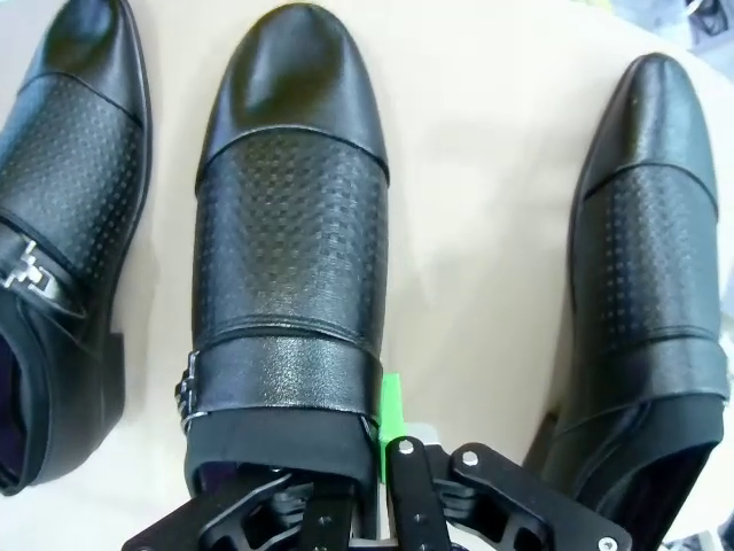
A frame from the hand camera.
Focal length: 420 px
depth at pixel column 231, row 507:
0.080 m
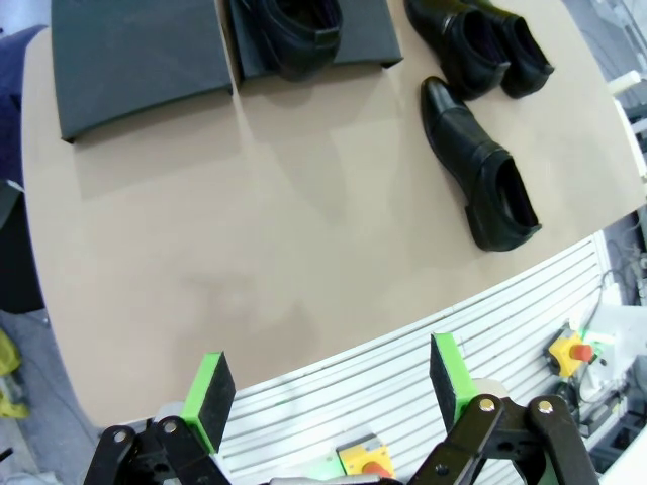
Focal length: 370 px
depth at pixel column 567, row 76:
0.623 m
